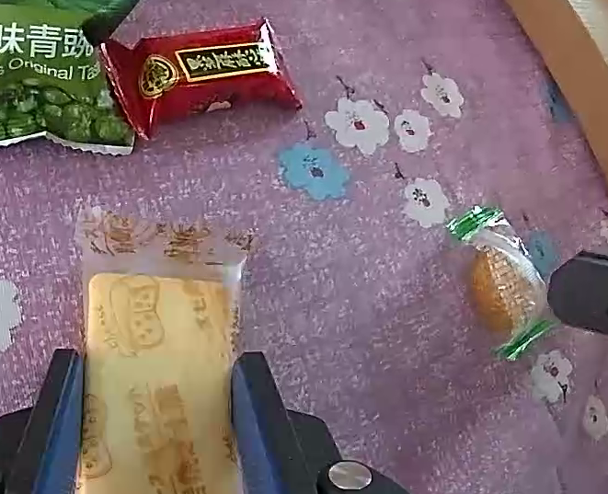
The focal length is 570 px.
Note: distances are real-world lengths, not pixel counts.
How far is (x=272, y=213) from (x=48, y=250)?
0.213 feet

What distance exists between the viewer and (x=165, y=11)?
0.179 meters

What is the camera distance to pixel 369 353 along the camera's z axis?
0.160 m

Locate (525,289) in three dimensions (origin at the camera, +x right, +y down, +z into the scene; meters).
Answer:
(0.074, 0.014, 0.176)

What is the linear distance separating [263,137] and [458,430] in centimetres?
10.9

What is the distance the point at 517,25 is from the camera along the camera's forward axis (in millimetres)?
287

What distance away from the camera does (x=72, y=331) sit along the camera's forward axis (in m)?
0.125

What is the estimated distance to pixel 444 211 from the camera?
0.646ft

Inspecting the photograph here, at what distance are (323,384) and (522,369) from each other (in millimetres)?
81

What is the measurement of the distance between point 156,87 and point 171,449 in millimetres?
94

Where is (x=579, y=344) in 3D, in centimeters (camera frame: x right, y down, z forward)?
(11.2, 3.8, 20.4)

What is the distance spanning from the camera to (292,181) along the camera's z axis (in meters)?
0.172

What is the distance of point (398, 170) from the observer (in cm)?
19.5

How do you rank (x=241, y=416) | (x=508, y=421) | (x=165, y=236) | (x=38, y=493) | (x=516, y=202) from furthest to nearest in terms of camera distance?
(x=516, y=202) > (x=508, y=421) > (x=165, y=236) > (x=241, y=416) > (x=38, y=493)

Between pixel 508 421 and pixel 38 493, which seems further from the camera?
pixel 508 421

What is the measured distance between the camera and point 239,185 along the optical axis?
16.3 cm

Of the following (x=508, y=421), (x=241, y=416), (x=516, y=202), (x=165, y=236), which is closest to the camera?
(x=241, y=416)

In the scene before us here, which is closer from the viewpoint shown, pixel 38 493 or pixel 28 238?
pixel 38 493

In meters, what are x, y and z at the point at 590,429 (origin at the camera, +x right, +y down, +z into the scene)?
(0.115, 0.069, 0.192)

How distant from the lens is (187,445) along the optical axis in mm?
115

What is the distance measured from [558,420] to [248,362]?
0.132 metres

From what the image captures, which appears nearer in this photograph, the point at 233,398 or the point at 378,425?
the point at 233,398

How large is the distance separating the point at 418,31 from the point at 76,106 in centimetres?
16.3
